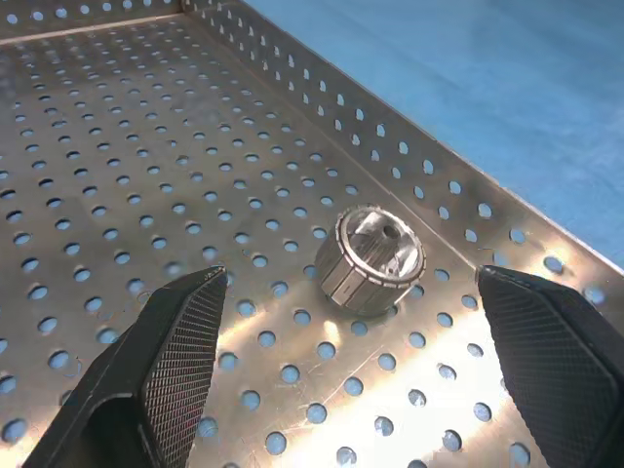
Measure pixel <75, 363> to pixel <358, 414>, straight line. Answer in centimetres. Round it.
~11 centimetres

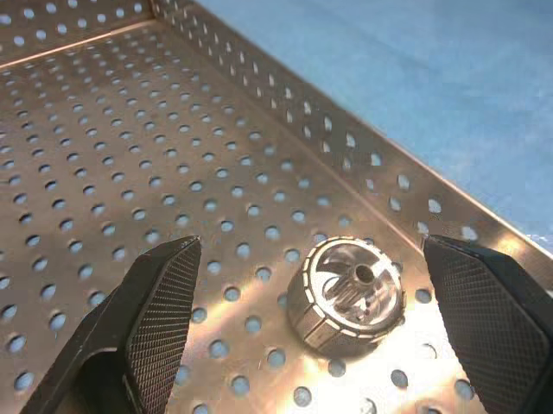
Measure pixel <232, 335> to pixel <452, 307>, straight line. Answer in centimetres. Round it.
~10 centimetres

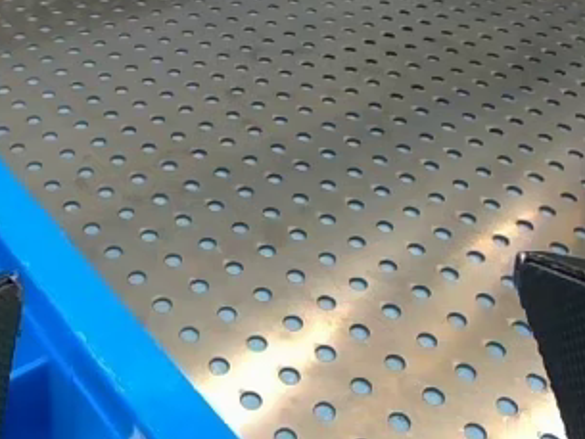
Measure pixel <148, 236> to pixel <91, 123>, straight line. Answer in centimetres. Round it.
~8 centimetres

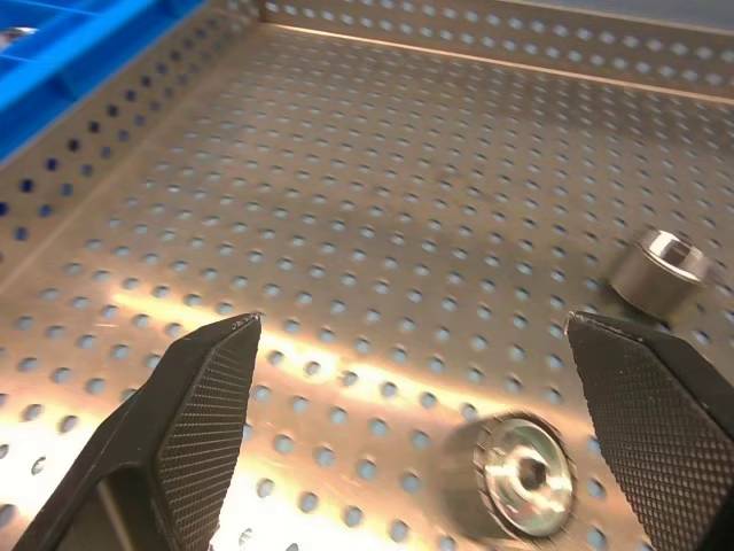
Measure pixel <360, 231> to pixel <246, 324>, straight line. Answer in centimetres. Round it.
~17 centimetres

